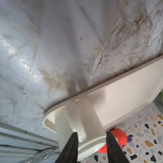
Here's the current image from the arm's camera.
fingers to the mug at pixel x=87, y=116 how far
In centimetres, please.
About 6.4 cm.

